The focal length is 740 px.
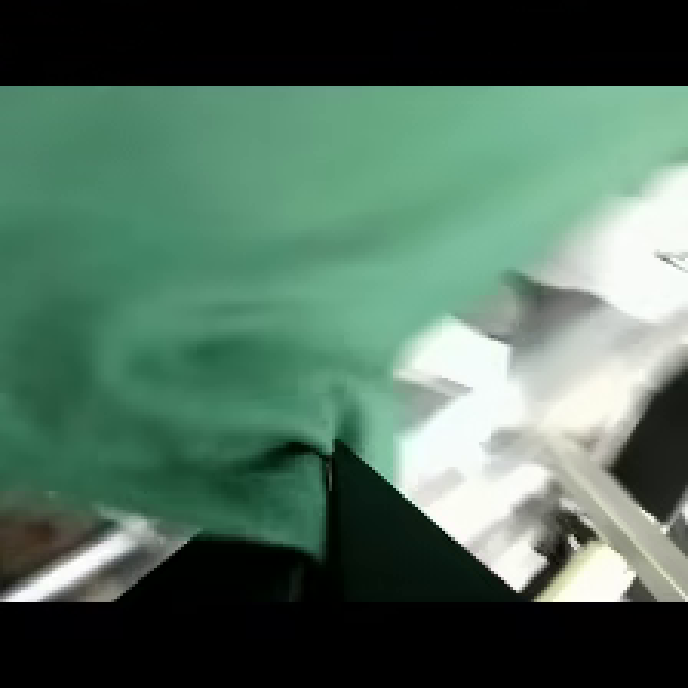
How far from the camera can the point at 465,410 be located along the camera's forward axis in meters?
0.369

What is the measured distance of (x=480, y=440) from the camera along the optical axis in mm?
407

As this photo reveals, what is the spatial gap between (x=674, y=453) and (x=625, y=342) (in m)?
0.123

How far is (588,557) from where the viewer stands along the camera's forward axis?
0.612m

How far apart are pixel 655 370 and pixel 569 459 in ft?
0.477

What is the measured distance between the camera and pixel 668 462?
0.578 meters

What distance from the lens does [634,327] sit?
0.505 m

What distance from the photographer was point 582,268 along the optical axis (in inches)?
14.89

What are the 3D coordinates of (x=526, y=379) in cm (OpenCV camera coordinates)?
(11.4, 1.3, 40.8)

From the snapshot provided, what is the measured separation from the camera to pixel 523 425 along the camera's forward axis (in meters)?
0.448

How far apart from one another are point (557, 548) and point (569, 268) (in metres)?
0.345

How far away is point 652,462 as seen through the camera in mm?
588

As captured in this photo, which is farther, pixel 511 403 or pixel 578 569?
pixel 578 569

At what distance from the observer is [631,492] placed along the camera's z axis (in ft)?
2.013

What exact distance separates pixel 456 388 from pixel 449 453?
0.051m

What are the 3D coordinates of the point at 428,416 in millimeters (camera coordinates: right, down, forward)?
(50, 28, 341)

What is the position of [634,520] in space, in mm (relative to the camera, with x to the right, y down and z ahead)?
(188, 99, 443)

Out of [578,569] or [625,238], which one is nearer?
[625,238]

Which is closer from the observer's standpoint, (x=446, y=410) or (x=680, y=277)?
(x=446, y=410)

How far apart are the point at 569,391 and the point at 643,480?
0.572ft

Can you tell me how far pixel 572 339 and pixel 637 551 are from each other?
12.6cm
